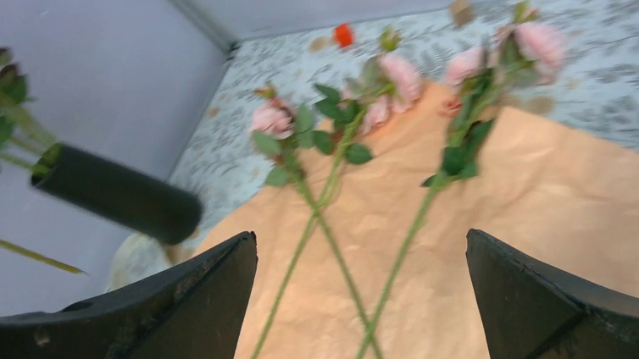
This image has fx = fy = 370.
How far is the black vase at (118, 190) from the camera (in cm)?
53.4
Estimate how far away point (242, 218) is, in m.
0.545
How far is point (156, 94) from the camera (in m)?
0.765
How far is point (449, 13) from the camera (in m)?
0.550
